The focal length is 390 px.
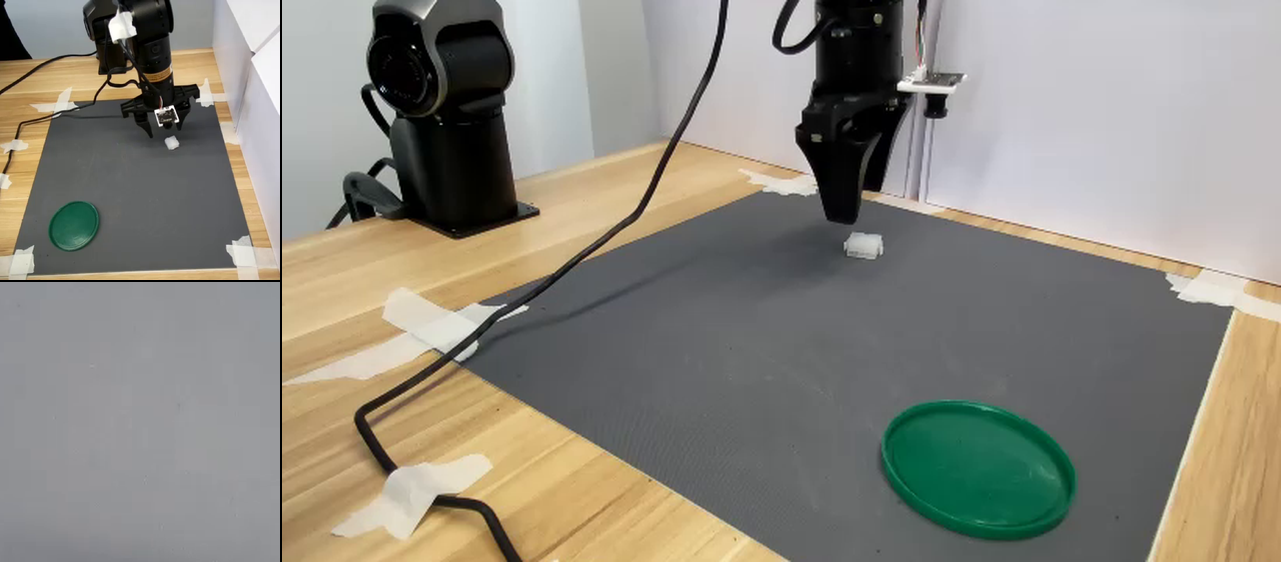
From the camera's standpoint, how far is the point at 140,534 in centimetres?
11.5

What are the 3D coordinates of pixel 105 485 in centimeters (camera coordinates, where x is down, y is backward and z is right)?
(2.0, -11.8, -1.1)

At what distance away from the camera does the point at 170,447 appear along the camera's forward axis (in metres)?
0.121

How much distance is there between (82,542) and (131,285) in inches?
3.75

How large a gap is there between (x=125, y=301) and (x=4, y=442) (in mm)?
67

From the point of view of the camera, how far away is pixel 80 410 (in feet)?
0.404

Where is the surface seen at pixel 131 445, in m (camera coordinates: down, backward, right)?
(0.007, -0.121, -0.003)

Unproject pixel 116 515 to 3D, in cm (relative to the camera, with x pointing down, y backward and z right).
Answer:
(2.9, -11.6, -0.7)

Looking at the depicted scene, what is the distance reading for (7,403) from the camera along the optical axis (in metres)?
0.123

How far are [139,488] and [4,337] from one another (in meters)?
0.073

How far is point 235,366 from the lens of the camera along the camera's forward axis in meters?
0.128

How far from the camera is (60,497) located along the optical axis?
0.117m

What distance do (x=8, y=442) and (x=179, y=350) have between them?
66 mm

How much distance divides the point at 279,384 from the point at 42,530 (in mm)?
98

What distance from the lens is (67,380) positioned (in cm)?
12.5

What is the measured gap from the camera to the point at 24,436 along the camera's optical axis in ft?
0.397

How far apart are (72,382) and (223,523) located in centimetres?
6.8

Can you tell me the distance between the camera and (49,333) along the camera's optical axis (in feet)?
0.423
